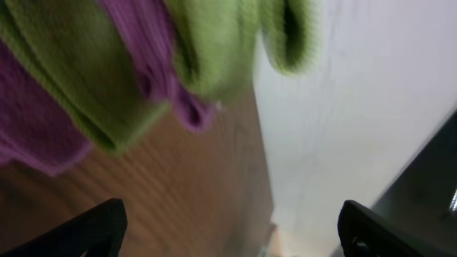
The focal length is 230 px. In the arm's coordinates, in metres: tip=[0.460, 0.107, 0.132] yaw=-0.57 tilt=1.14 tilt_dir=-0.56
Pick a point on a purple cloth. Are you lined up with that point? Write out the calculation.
Purple cloth: at (162, 86)
Where the gripper would land if it went straight down: (72, 154)
Error right in the picture ≈ 0.021 m
Error up in the picture ≈ 0.042 m
Picture right, in the arm's axes = (cos(yaw), sin(yaw)) = (cos(-0.57), sin(-0.57)) = (0.842, -0.540)
Picture up, in the arm's axes = (-sin(yaw), cos(yaw)) = (0.540, 0.842)
Move = error right * picture right + error up * picture up = 0.021 * (0.842, -0.540) + 0.042 * (0.540, 0.842) = (0.040, 0.024) m
New position = tip + move = (0.460, 0.107) + (0.040, 0.024) = (0.500, 0.131) m
Distance to move = sqrt(0.040^2 + 0.024^2) = 0.047 m
Lined up (within 0.02 m)? 0.047 >= 0.02, so no
